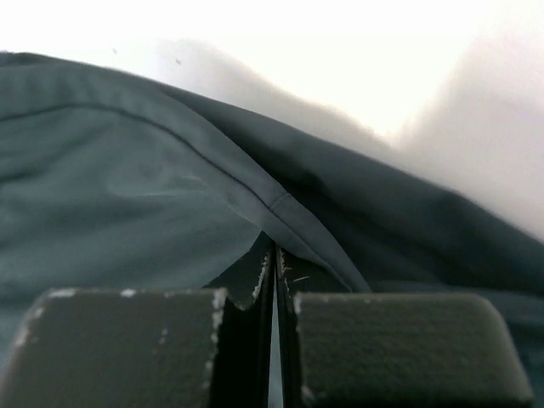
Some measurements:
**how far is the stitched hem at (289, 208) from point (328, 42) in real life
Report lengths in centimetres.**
Approx. 6.6 cm

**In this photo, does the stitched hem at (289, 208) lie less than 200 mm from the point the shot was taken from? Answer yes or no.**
Yes

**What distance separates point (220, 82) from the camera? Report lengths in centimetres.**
Approx. 17.6 cm

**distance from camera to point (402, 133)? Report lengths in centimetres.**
Approx. 11.7 cm

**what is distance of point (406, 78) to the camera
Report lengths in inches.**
Approx. 4.4 in

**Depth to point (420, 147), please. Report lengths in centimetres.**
Approx. 11.3 cm

